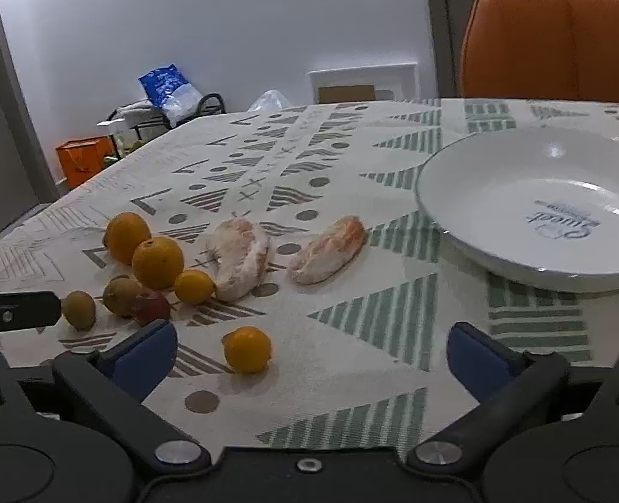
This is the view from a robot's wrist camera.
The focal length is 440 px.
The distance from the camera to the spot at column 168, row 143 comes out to 62.4 centimetres.
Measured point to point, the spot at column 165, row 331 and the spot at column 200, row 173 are 36.9 centimetres apart.
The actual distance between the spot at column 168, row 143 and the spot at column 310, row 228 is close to 37.7 centimetres.
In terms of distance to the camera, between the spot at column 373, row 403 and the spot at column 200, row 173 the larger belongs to the spot at column 200, row 173.
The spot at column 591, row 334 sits 20.1 centimetres from the camera.
